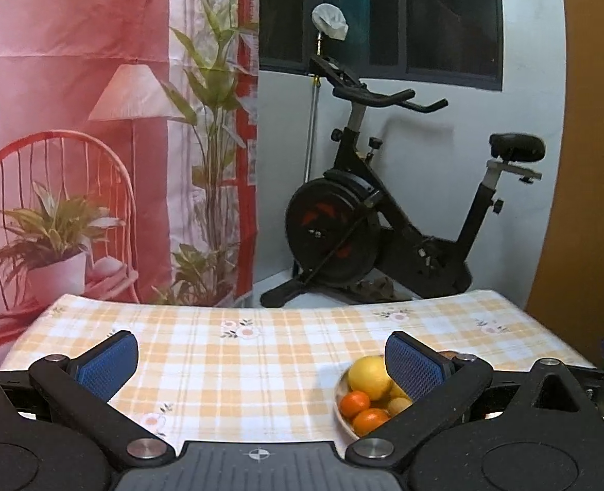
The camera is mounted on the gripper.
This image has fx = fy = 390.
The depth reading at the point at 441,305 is 701 millimetres.
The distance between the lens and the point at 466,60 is 1420 millimetres.
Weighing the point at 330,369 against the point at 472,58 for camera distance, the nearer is the point at 330,369.
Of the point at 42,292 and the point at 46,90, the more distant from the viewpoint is the point at 42,292.
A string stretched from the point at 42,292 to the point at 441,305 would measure 762 millimetres.
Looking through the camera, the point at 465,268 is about 1326 millimetres away.
